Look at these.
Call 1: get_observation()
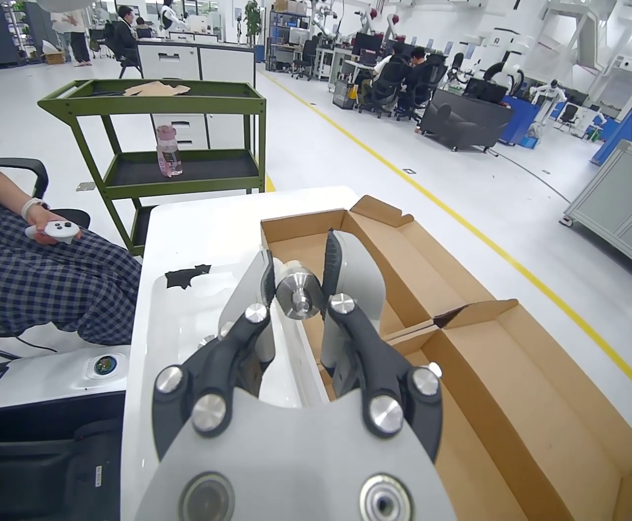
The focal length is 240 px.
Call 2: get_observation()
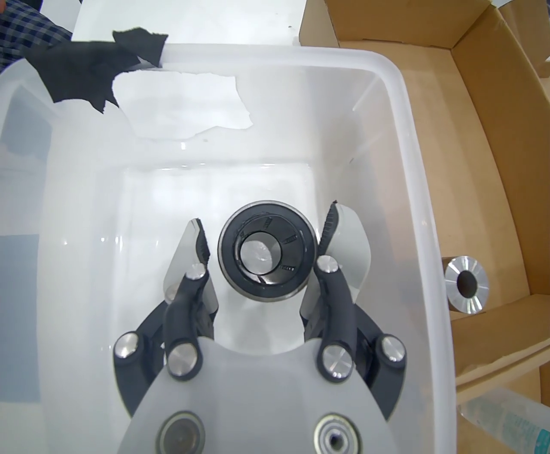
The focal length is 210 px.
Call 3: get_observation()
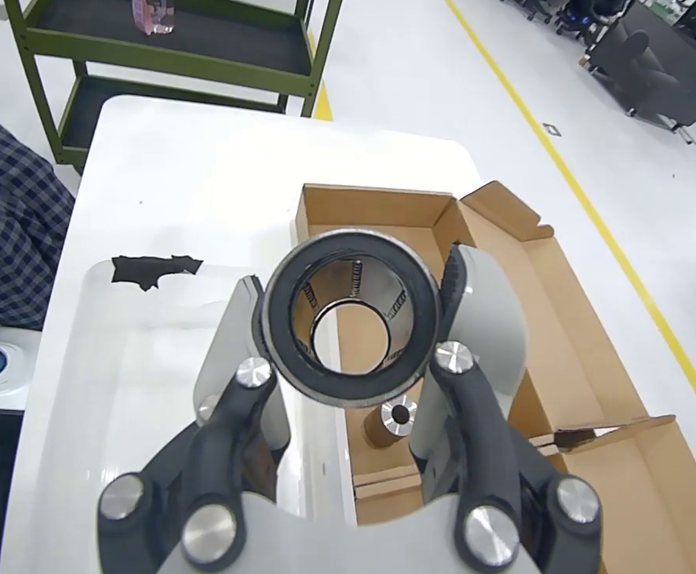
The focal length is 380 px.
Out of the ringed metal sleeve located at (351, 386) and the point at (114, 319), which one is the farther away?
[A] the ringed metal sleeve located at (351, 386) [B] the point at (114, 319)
B
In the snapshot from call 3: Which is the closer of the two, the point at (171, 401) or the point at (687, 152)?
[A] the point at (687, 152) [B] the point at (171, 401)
B
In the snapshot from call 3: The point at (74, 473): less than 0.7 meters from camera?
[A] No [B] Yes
B
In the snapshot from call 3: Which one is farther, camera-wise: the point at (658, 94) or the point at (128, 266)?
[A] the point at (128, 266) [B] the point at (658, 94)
B
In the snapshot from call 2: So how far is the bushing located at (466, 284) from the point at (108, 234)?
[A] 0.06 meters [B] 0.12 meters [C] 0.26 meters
C
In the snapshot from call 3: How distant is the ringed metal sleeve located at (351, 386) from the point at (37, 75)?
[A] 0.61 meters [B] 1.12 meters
B
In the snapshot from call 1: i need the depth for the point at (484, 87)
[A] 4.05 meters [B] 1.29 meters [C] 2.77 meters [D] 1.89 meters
C
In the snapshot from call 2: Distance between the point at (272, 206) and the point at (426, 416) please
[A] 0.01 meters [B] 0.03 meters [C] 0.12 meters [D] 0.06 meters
C
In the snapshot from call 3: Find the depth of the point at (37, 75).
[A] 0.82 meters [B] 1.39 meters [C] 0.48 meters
A
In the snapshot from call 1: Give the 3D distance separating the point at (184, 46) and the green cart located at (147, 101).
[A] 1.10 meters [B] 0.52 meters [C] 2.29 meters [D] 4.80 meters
A
